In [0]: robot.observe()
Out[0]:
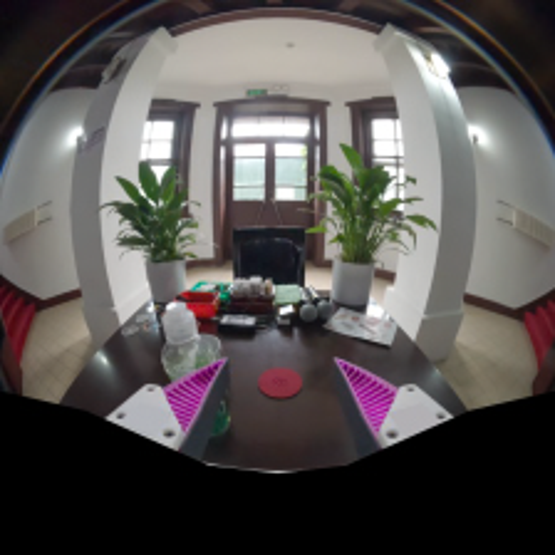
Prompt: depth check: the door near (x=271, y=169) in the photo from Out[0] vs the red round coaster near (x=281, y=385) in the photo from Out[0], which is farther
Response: door

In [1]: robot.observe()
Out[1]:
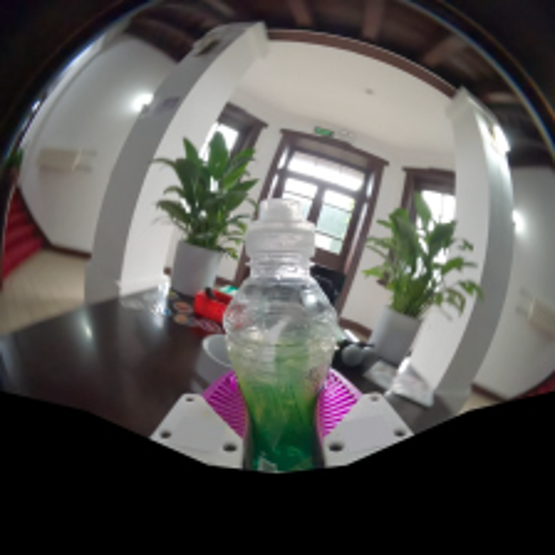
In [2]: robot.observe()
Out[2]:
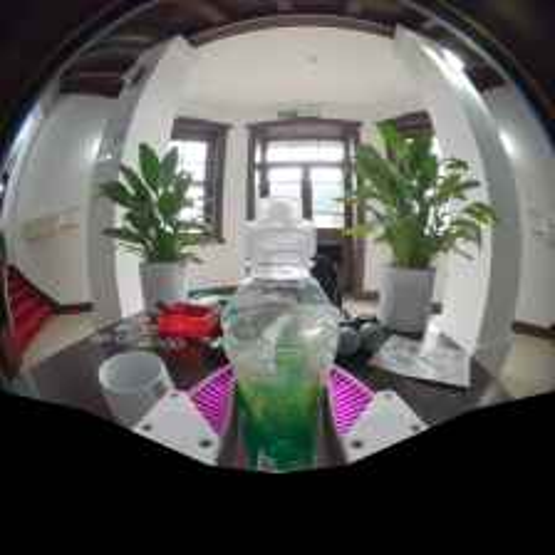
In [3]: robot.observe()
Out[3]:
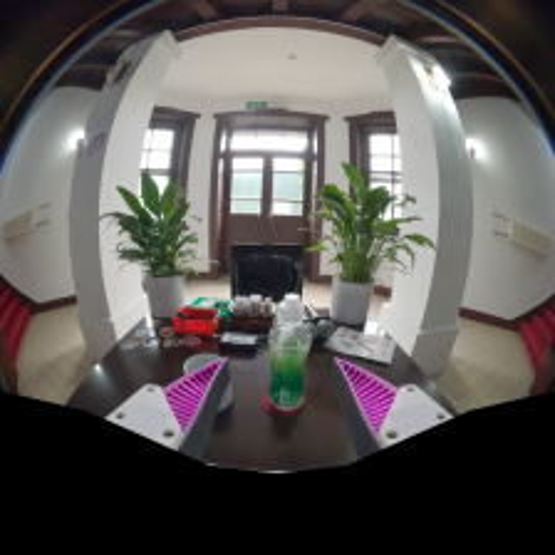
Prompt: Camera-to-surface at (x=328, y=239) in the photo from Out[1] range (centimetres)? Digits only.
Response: 359.0

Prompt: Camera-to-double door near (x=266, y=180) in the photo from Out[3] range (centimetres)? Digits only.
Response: 342.0

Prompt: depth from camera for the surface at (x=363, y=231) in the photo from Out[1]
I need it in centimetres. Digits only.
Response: 311.9

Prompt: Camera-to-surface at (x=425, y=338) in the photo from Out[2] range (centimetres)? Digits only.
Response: 41.3

